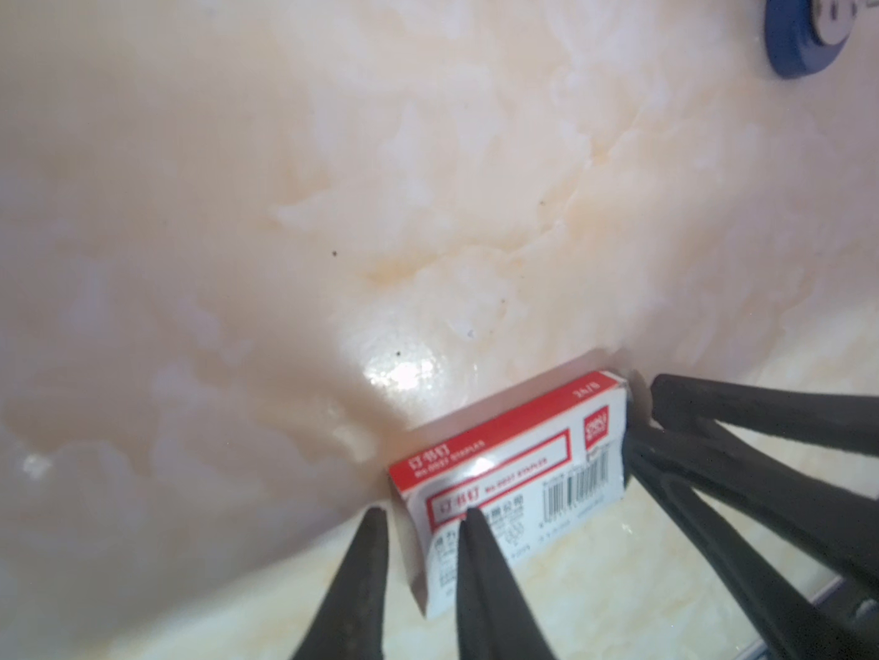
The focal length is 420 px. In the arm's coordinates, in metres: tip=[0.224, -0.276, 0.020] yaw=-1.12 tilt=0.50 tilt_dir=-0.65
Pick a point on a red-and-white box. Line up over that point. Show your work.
Red-and-white box: pixel (534, 466)
Where the gripper would land: (410, 520)
Offset right in the picture ≈ 0.035 m
Offset up in the picture ≈ 0.002 m
Picture right, in the arm's axes = (cos(yaw), sin(yaw)) = (cos(-1.12), sin(-1.12)) = (0.436, -0.900)
Picture up, in the arm's axes = (-sin(yaw), cos(yaw)) = (0.900, 0.436)
Move = offset right × picture right + offset up × picture up = 0.035 × (0.436, -0.900) + 0.002 × (0.900, 0.436) = (0.017, -0.031) m
Target = tip + move = (0.224, -0.276) + (0.017, -0.031) = (0.241, -0.307) m
Length of the move = √(0.017² + (-0.031)²) = 0.035 m
Lined up before moving (within 0.02 m)? 0.035 ≥ 0.02, so no
